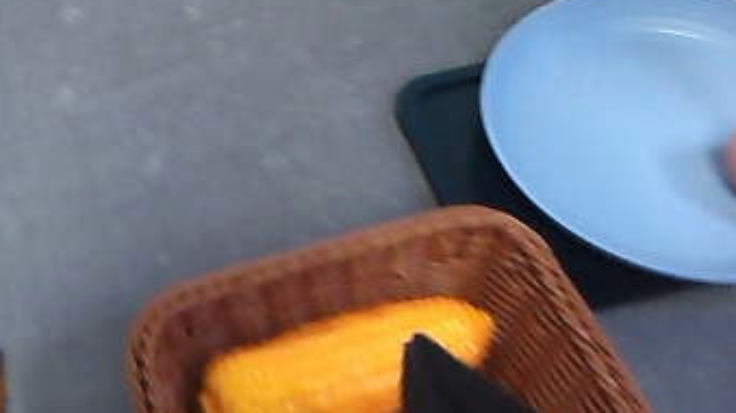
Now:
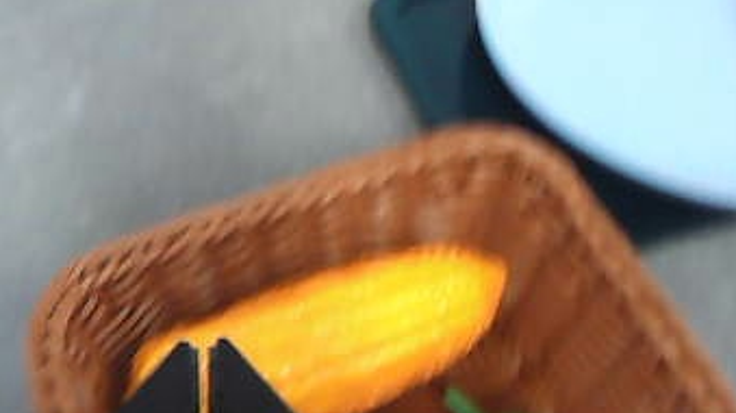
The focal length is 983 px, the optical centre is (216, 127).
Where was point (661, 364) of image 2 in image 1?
[605, 396]
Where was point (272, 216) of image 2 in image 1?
[313, 265]
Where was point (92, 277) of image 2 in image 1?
[175, 304]
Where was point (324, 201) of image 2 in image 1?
[354, 255]
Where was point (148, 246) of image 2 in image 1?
[219, 283]
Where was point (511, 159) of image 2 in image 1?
[500, 232]
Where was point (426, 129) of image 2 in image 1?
[436, 201]
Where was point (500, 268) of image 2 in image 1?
[488, 315]
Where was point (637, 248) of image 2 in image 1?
[594, 306]
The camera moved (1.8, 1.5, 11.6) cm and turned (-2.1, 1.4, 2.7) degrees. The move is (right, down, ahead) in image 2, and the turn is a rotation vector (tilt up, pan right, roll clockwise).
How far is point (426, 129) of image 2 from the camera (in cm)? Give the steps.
In image 1: (436, 201)
Lens distortion: small
Without the rotation = (436, 201) rotated by (2.1, -1.4, -2.7) degrees = (413, 155)
Disparity in y = 155 - 129 = 26 px
Pixels from centre = 155 - 127 = 28 px
Depth = (focal length * move down - pixels from centre * move ahead) / disparity = (983 * 1.5 - 28 * 11.6) / 26 = (1474.5 - 324.8) / 26 = 1149.7 / 26 = 44.2 cm
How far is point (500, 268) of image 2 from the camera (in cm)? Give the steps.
In image 1: (488, 315)
Lens distortion: small
Without the rotation = (488, 315) rotated by (2.1, -1.4, -2.7) degrees = (468, 265)
Disparity in x = 468 - 500 = -32 px
Pixels from centre = 468 - 216 = 252 px
Depth = (focal length * move right - pixels from centre * move ahead) / disparity = (983 * 1.8 - 252 * 11.6) / (-32) = (1769.4 - 2923.2) / (-32) = -1153.8 / (-32) = 36.1 cm
